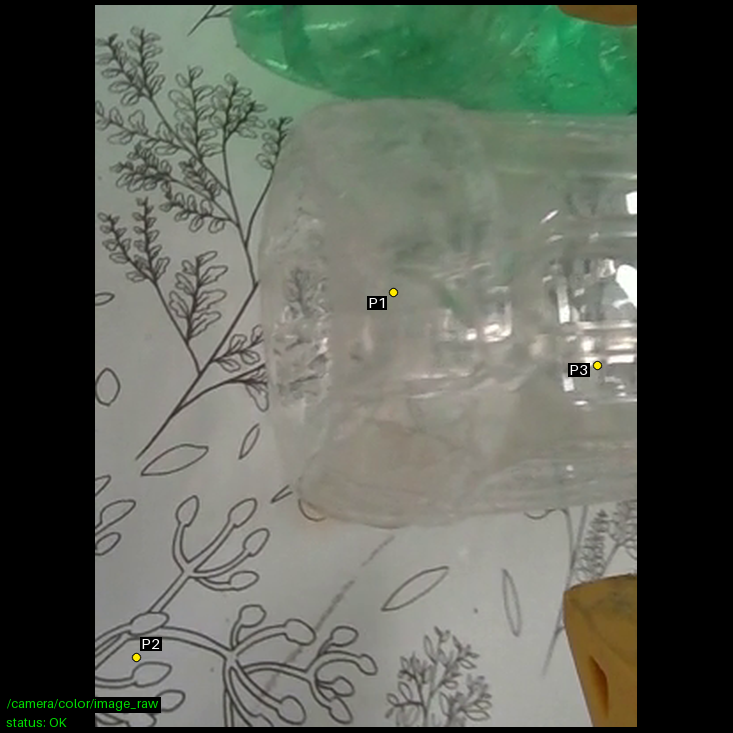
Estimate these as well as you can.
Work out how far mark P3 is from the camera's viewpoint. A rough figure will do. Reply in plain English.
Its depth is about 13 cm.
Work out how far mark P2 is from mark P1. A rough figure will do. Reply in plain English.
The distance is about 7 cm.
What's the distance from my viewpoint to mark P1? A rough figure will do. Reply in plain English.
Its depth is about 12 cm.
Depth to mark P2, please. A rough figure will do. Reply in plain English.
It's 11 cm away.
